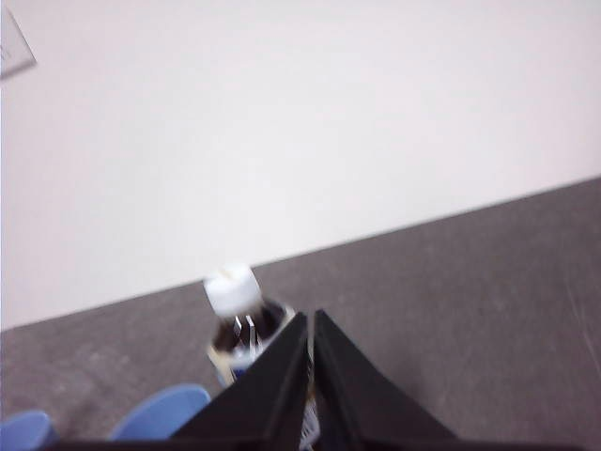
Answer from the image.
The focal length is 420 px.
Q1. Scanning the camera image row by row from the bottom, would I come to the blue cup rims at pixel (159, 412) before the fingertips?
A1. Yes.

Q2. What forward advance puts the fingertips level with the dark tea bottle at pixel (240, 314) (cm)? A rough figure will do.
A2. Still 11 centimetres.

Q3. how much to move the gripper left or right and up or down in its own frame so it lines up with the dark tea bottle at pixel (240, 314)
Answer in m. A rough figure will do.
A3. It's 0.04 metres left and 0.07 metres down.

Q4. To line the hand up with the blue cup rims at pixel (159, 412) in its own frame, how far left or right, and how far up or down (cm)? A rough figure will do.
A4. Go 12 centimetres left and 19 centimetres down.

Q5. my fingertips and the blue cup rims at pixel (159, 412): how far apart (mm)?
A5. 273 millimetres.

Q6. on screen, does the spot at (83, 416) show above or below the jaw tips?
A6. The spot at (83, 416) appears below the jaw tips in the frame.

